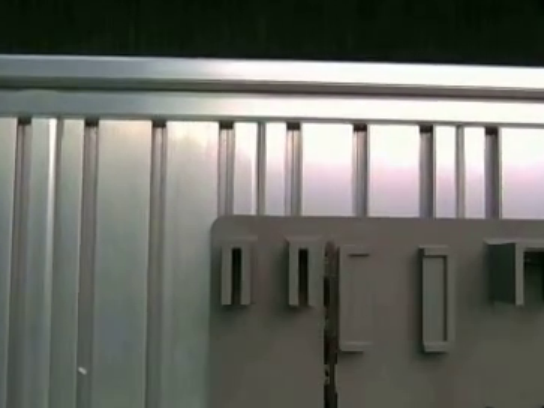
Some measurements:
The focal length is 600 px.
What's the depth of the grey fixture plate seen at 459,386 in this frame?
Depth: 33.2 centimeters.
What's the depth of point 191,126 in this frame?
Depth: 35.3 centimeters.
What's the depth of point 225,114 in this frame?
Depth: 35.3 centimeters.
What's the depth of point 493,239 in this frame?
Depth: 34.0 centimeters.
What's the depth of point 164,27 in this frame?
Depth: 117.8 centimeters.
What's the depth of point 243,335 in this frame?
Depth: 33.6 centimeters.
